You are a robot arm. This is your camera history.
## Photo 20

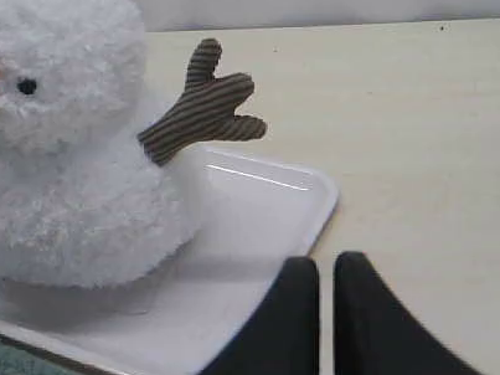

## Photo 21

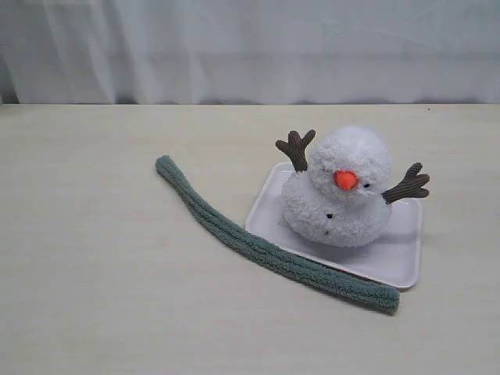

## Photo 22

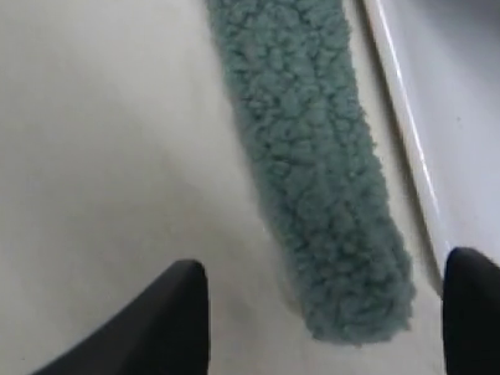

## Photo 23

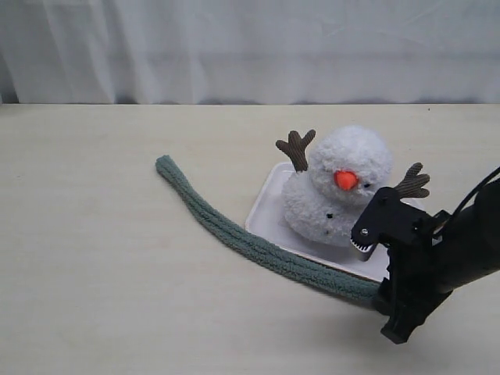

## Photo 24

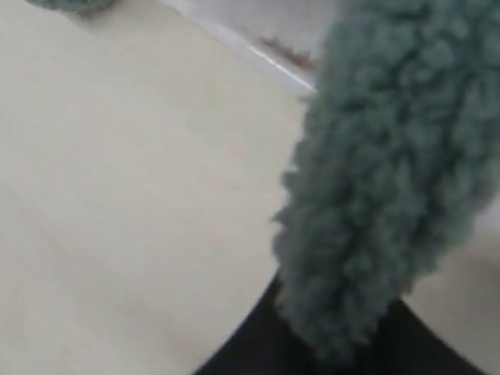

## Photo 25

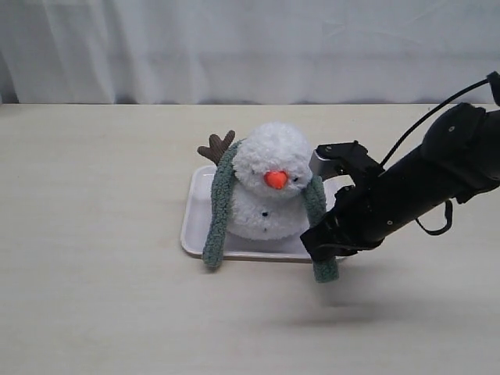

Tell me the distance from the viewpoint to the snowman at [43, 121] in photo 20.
About 11.0 inches.
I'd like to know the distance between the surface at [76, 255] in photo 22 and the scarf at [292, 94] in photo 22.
2.8 inches
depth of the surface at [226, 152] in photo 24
The depth is 7.9 inches.
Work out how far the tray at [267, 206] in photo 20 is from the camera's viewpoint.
The camera is 16.9 inches from the tray at [267, 206] in photo 20.
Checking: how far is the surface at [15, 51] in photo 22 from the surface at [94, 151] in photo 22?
The distance is about 1.3 inches.
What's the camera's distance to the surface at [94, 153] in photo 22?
I'd estimate 6.5 inches.
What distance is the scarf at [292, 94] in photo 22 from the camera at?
Roughly 5.9 inches.
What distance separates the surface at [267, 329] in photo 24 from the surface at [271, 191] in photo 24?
My estimate is 4.3 inches.
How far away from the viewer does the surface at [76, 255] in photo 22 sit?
6.5 inches.
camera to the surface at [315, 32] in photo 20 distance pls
Approximately 26.3 inches.
